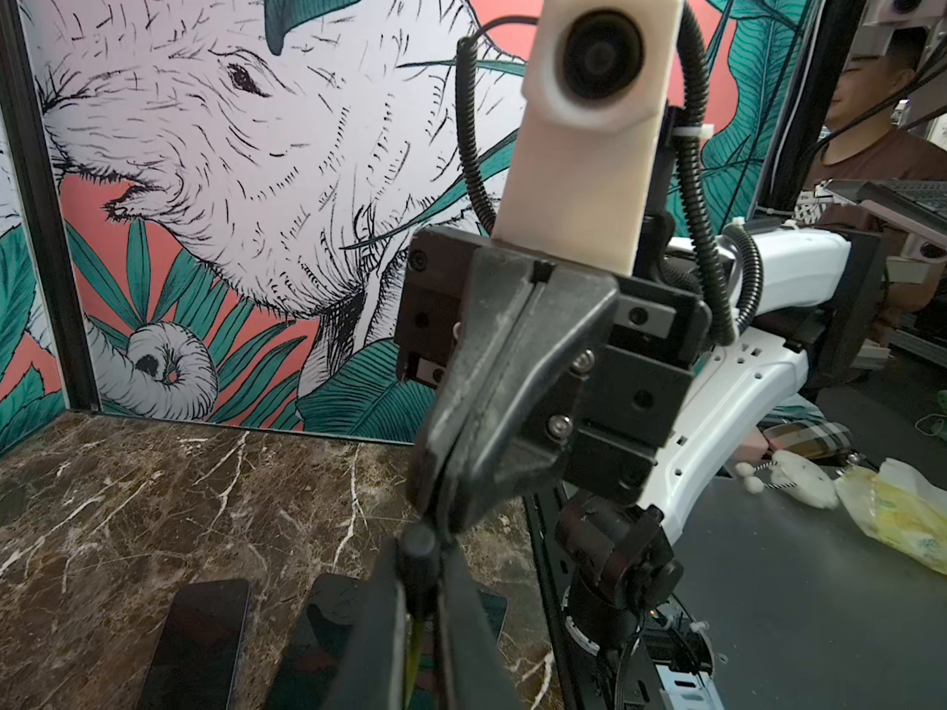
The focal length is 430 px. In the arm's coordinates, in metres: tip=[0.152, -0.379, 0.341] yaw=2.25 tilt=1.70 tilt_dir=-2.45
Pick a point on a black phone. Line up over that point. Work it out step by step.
Black phone: at (189, 679)
Where the gripper would land: (420, 557)
Error right in the image ≈ -0.179 m
Error up in the image ≈ 0.170 m, ignoring height (the point only appears below the landing spot because of the viewpoint)
Image right, in the arm's axes = (cos(yaw), sin(yaw)) = (cos(2.25), sin(2.25)) = (-0.628, 0.778)
Image up, in the arm's axes = (-sin(yaw), cos(yaw)) = (-0.778, -0.628)
Move = error right × image right + error up × image up = -0.179 × (-0.628, 0.778) + 0.170 × (-0.778, -0.628) = (-0.020, -0.246) m
Target = tip + move = (0.152, -0.379) + (-0.020, -0.246) = (0.132, -0.625) m
Distance to move = √((-0.020)² + (-0.246)²) = 0.247 m
Lined up to begin with (within 0.02 m)? 0.247 ≥ 0.02, so no
